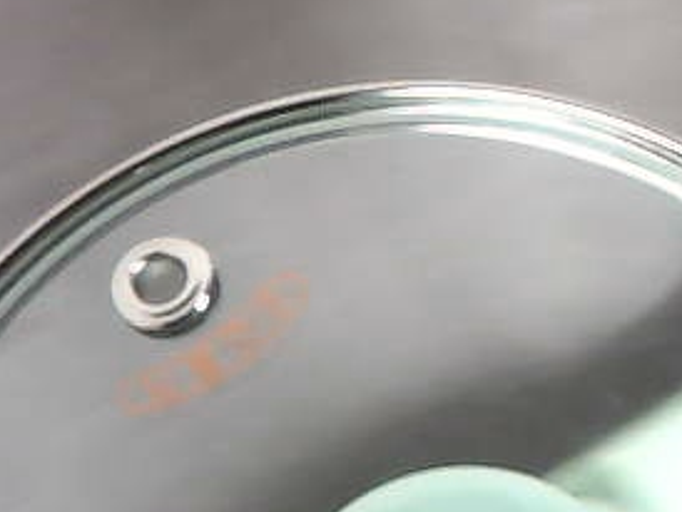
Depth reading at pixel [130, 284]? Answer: About 16 centimeters
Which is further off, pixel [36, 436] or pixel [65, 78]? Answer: Pixel [65, 78]
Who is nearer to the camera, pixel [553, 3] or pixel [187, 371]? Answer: Pixel [187, 371]
